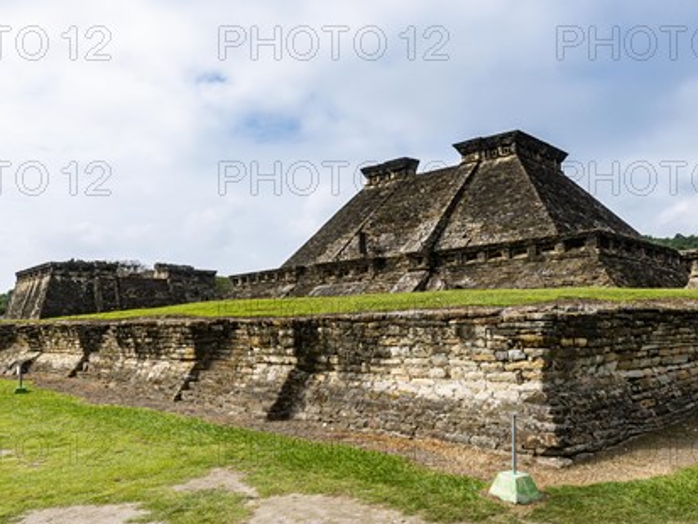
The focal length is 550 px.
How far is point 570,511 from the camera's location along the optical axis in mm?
4544

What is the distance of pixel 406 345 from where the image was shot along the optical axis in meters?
7.63

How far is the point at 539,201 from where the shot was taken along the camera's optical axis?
17812 millimetres

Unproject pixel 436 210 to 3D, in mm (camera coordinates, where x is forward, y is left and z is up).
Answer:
(20823, -3408, 1973)

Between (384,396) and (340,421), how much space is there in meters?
0.85

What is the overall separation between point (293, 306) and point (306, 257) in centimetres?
1148

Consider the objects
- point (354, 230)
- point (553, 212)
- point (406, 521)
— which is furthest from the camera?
point (354, 230)

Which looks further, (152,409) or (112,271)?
(112,271)

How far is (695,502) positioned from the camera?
4.61 metres

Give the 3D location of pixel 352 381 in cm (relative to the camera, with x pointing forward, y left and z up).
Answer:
(838, -7, -183)

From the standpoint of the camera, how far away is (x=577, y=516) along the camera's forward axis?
4438mm

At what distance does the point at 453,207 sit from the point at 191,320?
12.2 m

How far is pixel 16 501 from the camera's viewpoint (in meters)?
5.75

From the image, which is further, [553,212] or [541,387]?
[553,212]

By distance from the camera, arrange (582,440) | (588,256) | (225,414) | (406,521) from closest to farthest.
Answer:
(406,521)
(582,440)
(225,414)
(588,256)

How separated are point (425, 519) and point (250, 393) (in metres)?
5.54

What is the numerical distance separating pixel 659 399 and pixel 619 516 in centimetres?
332

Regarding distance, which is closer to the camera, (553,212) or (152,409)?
(152,409)

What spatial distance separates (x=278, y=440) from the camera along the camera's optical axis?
7645 millimetres

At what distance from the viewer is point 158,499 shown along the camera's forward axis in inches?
217

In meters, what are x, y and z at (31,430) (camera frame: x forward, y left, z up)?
(9.64, 5.38, -2.87)

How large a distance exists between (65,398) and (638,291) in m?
13.0

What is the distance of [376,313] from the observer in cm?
801
